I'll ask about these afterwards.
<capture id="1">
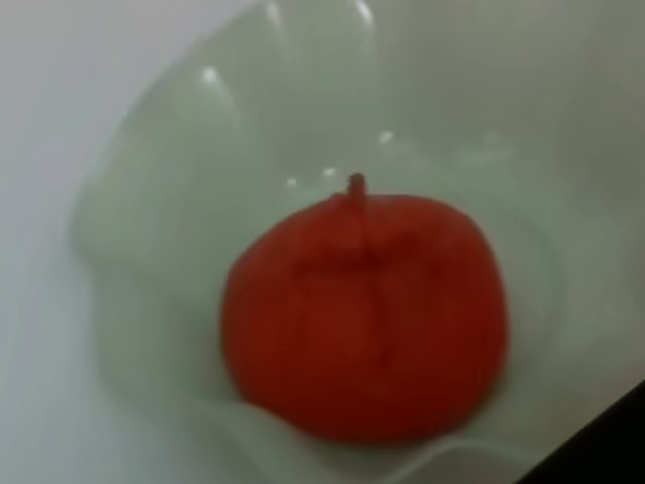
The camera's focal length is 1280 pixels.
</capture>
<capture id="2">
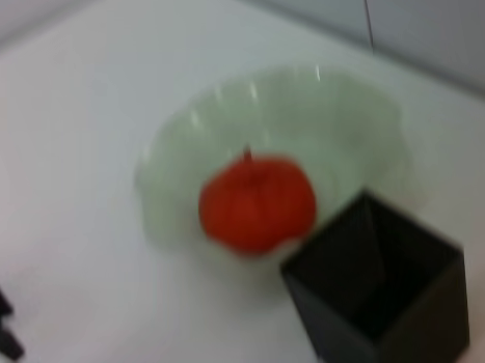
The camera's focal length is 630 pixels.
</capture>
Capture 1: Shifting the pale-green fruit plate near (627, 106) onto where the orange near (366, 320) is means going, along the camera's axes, 0.089 metres to the left, 0.072 metres down and 0.041 metres back.
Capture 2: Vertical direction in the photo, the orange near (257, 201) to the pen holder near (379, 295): down.
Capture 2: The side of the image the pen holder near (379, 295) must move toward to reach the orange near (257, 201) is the left.
